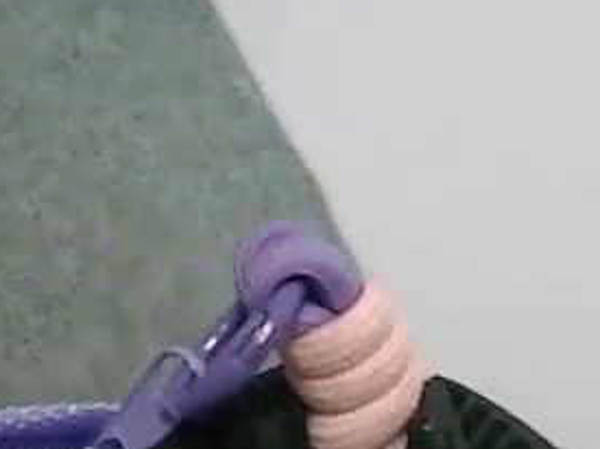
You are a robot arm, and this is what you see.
[INFO] the surface at column 252, row 426 distance to camera: 0.124 meters
[INFO] depth of the surface at column 262, row 25: 0.560 meters
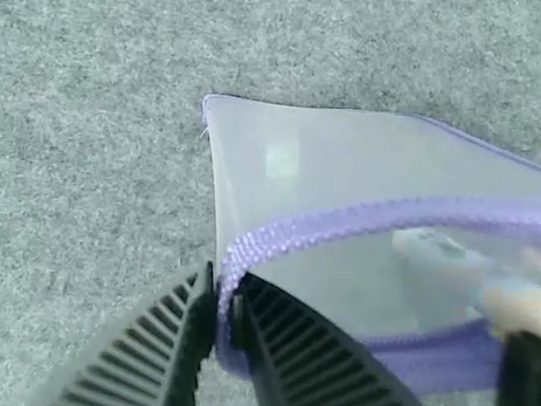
[INFO] the counter near column 27, row 53 distance to camera: 0.260 meters
[INFO] depth of the surface at column 298, row 67: 0.285 meters
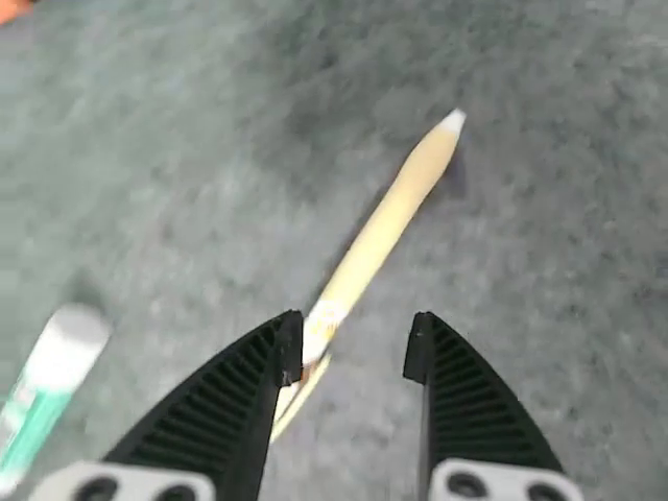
[INFO] the surface at column 149, row 353 distance to camera: 0.186 meters
[INFO] depth of the yellow pen near column 388, row 221: 0.144 meters
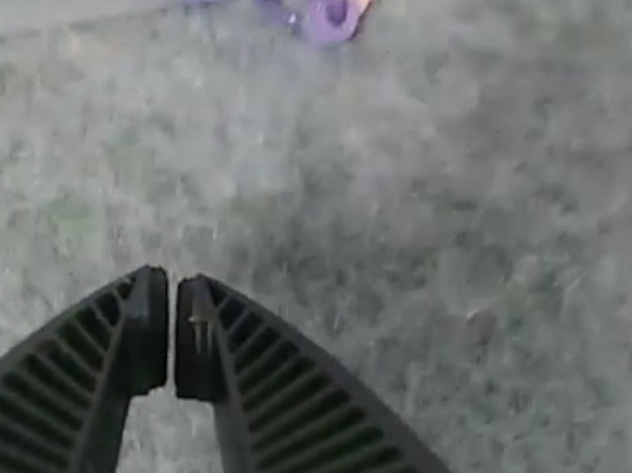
[INFO] the surface at column 518, row 470 distance to camera: 0.171 meters
[INFO] depth of the surface at column 85, row 458: 0.093 meters
